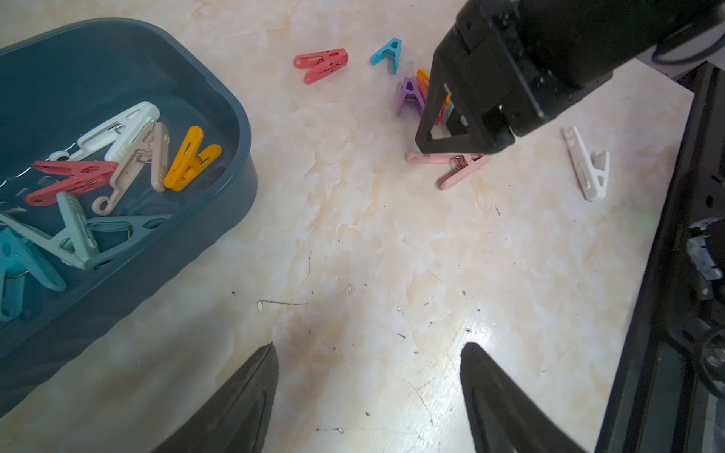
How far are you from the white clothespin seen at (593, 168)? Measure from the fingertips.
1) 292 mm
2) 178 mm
1) 292 mm
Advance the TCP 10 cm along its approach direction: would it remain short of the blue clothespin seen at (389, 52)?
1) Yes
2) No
1) Yes
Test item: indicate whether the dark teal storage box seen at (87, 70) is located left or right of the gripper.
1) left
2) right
1) left
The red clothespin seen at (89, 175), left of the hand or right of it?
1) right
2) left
2) left
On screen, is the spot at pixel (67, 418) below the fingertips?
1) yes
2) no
1) yes
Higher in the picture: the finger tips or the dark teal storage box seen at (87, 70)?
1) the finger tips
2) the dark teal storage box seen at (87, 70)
2) the dark teal storage box seen at (87, 70)
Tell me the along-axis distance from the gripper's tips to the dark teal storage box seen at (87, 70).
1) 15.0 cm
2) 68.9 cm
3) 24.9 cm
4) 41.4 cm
1) 15.0 cm
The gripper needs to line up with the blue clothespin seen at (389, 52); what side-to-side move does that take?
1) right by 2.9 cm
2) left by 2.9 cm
1) right by 2.9 cm
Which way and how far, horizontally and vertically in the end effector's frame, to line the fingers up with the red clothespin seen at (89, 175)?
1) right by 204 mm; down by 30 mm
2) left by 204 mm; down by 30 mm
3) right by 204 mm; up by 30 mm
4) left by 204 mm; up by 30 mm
4) left by 204 mm; up by 30 mm
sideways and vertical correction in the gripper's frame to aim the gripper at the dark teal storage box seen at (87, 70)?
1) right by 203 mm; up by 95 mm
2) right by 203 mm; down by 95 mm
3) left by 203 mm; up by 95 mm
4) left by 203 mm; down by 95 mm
3) left by 203 mm; up by 95 mm
